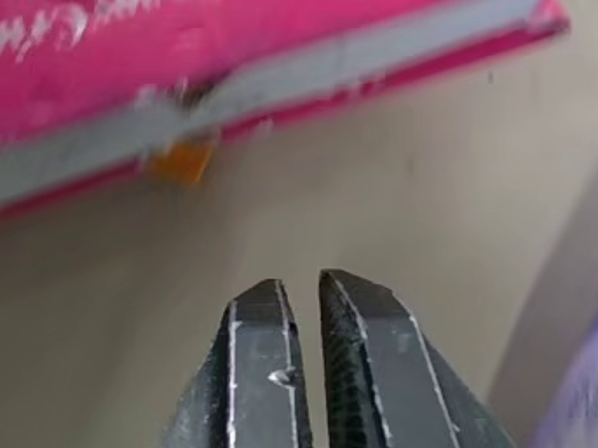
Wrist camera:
How far would I have to move to get from the point at (95, 297) to the point at (515, 154) in a straight line, in centimeters? Tell me briefly.
Around 9.4 cm, point to point.
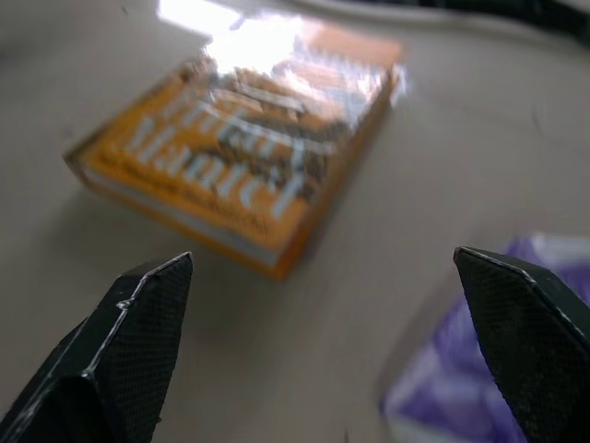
How far would I have to move to get from the point at (345, 90) to the point at (166, 388) in a straight line, in centimeters? Tell me briefly.
Around 23.1 cm, point to point.
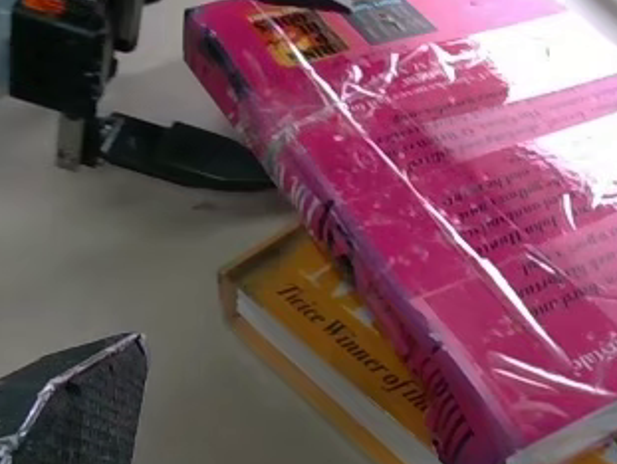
How far would I have to move to get from the point at (225, 159) to the point at (562, 373) in a straight line, in centimeters? Tell me briefly.
Around 15.7 cm, point to point.
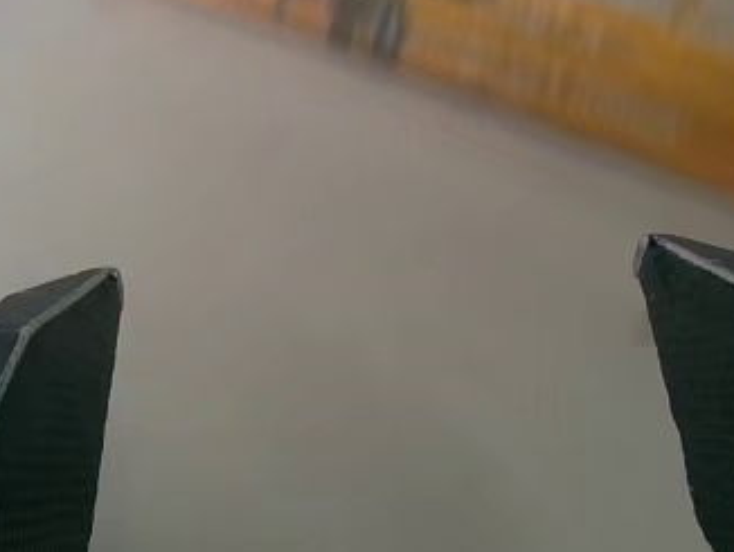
How far would I have to move to get from the point at (690, 408) to the point at (669, 192) in a straight line, in centimeters? Tell me briefly.
Around 11.9 cm, point to point.
